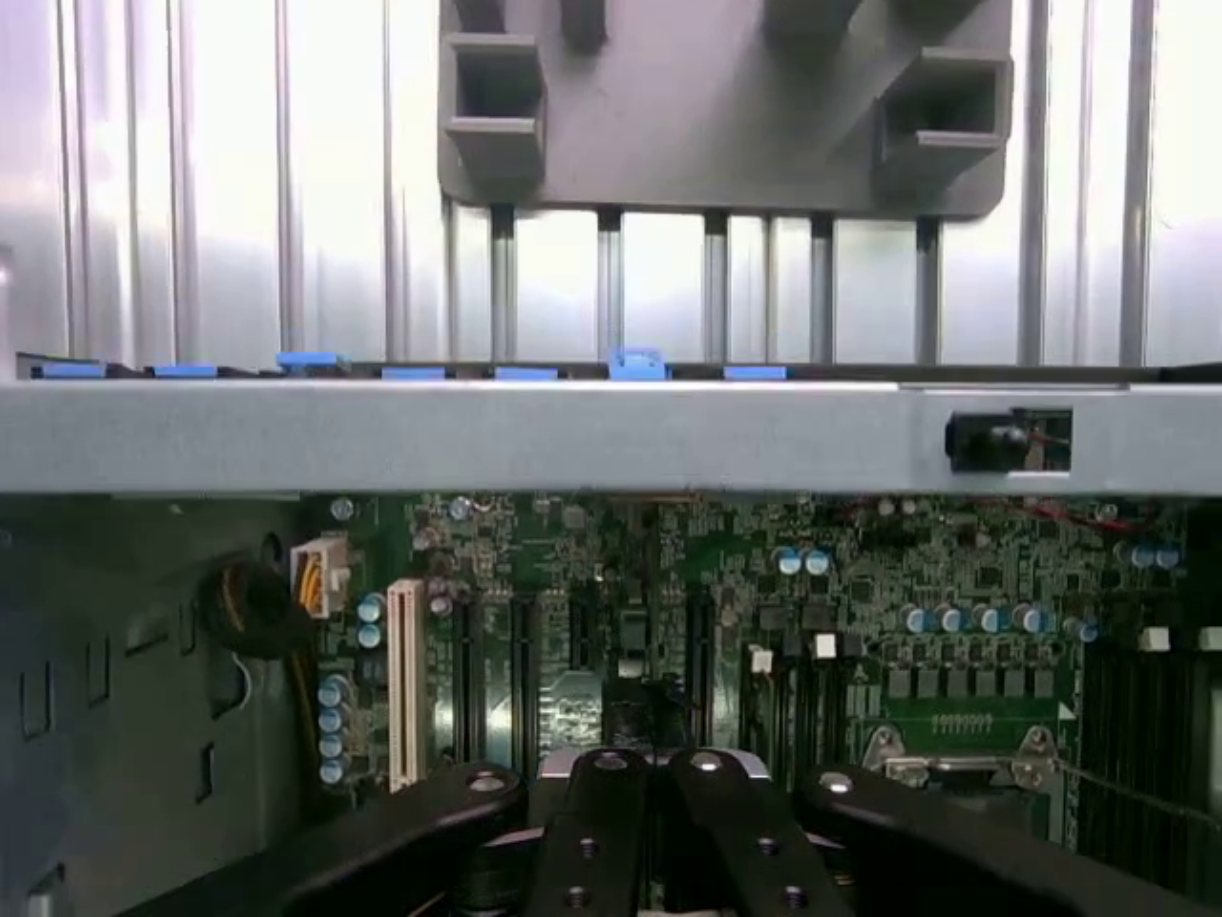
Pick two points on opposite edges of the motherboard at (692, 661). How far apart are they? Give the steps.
Actual span ≈ 27.1 cm
Opposite edges: (322, 650), (1081, 673)
Span in pixels = sqrt((1081 - 322)^2 + (673 - 650)^2) = 759 px
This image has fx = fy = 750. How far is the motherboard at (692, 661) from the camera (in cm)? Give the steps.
Depth = focal length * actual span / span in pixels = 750 * 27.1 / 759 = 26.8 cm
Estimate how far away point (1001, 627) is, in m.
0.265
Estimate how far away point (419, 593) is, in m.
0.256
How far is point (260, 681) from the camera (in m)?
0.238
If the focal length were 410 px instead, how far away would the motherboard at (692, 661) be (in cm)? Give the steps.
Depth = focal length * actual span / span in pixels = 410 * 27.1 / 759 = 14.6 cm
